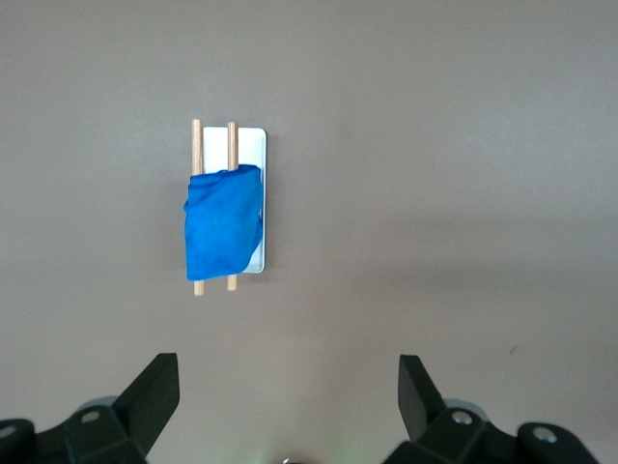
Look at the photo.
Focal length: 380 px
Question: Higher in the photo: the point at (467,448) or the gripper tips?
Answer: the gripper tips

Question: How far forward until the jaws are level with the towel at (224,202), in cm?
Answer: about 36 centimetres

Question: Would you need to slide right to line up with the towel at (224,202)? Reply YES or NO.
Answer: NO

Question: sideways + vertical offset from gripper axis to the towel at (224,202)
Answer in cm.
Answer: 11 centimetres left, 8 centimetres up

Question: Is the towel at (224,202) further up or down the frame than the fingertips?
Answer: up

